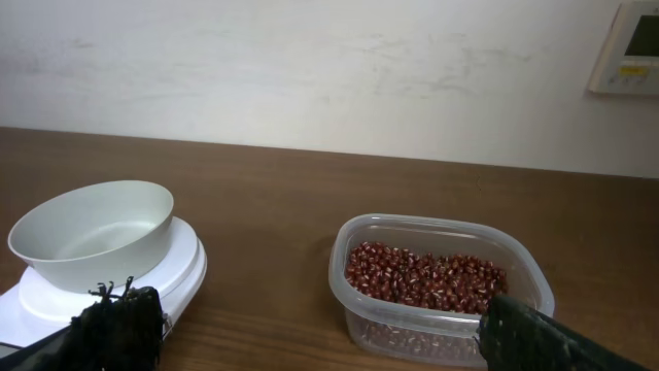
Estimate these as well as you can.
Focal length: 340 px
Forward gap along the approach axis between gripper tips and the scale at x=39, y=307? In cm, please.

12.5 cm

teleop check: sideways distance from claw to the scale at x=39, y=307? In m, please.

0.228 m left

